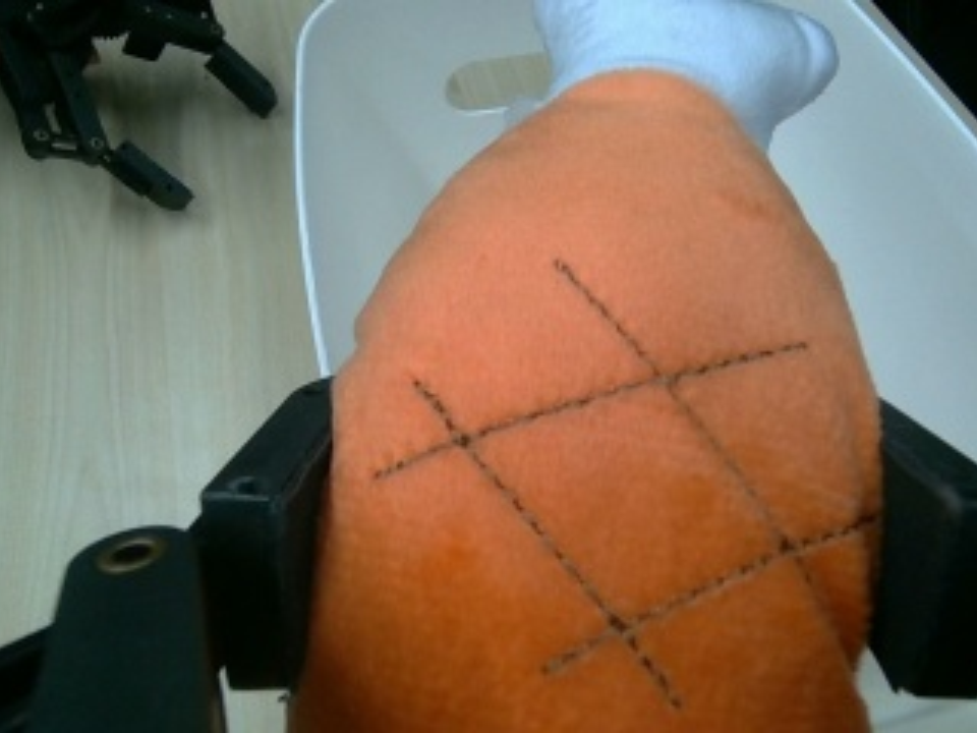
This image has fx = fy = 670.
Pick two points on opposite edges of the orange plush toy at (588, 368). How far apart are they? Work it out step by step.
Actual size: about 6.1 cm
Edge pixels: (343, 368), (865, 368)
Size in the image = 865 - 343 = 522 px
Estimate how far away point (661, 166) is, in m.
0.08
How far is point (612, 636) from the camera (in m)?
0.06
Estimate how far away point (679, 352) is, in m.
0.07
